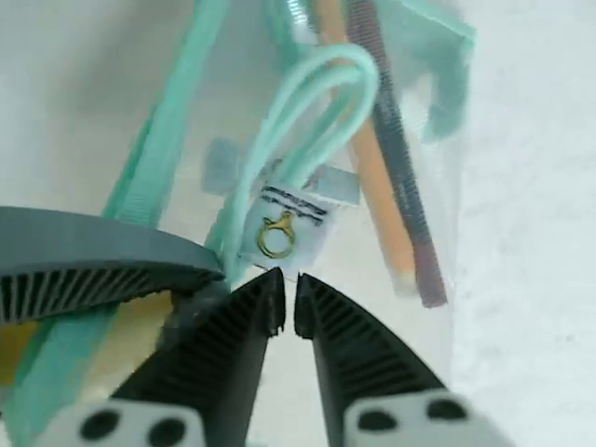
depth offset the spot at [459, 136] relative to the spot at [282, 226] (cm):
9.0
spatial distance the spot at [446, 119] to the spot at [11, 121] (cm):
22.7
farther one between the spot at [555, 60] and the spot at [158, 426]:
spot at [555, 60]
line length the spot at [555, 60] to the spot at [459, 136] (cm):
6.0
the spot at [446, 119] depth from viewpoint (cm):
22.3
